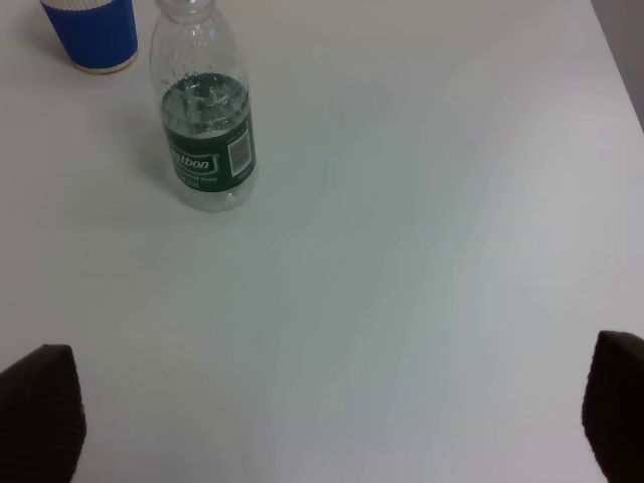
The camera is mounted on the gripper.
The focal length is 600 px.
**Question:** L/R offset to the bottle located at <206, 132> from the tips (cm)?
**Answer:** Left 7.4 cm.

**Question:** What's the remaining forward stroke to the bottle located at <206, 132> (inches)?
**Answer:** 11.0 in.

